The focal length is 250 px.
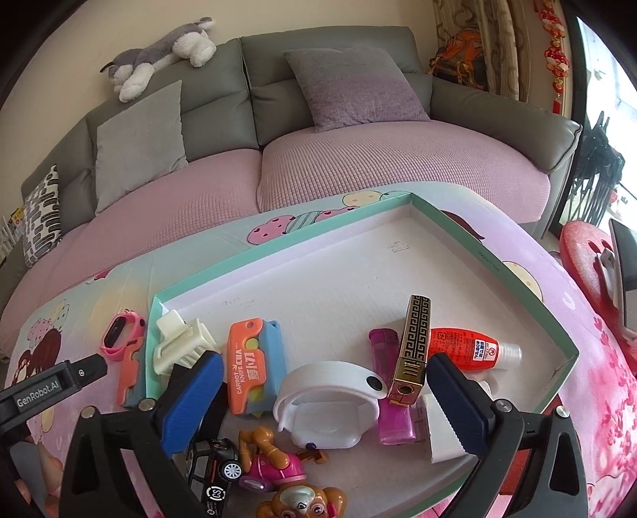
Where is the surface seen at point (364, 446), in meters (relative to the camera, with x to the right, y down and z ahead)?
(0.025, 0.099, 0.122)

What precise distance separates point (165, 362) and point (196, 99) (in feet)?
3.132

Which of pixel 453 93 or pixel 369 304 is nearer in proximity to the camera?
pixel 369 304

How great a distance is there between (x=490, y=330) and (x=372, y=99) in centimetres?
74.8

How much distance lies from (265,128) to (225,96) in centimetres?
22.8

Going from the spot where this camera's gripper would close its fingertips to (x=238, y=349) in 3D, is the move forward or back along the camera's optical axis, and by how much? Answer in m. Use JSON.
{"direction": "forward", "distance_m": 0.030}

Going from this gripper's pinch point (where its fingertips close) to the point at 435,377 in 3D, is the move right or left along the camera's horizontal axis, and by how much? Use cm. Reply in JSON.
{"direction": "right", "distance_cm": 4.9}

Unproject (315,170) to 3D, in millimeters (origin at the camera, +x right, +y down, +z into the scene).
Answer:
(-13, -204, 419)

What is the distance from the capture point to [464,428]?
0.067 meters

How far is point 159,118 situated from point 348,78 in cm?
64.0

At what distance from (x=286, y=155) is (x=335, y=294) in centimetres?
45.6

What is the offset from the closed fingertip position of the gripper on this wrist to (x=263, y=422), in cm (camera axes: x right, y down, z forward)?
(-4.1, 5.7, 1.1)

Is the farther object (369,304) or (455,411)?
(369,304)

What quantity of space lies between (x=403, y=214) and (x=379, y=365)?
175 mm

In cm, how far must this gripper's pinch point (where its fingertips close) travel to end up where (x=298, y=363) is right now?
4.8

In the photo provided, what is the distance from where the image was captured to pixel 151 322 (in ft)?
0.591

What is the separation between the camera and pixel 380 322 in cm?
18.0

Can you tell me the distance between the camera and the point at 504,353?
0.412 ft

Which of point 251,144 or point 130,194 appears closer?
point 130,194

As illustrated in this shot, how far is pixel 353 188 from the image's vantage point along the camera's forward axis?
39.1 cm

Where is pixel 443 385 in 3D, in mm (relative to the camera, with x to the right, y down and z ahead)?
(51, 44, 88)

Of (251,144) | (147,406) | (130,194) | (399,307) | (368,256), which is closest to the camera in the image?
(147,406)

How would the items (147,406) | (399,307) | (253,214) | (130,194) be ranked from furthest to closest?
(130,194)
(253,214)
(399,307)
(147,406)

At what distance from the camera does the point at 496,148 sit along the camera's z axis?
1.526 feet

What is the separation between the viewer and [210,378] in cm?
9.5

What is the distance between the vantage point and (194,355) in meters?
0.157

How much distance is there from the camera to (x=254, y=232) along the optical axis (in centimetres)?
29.1
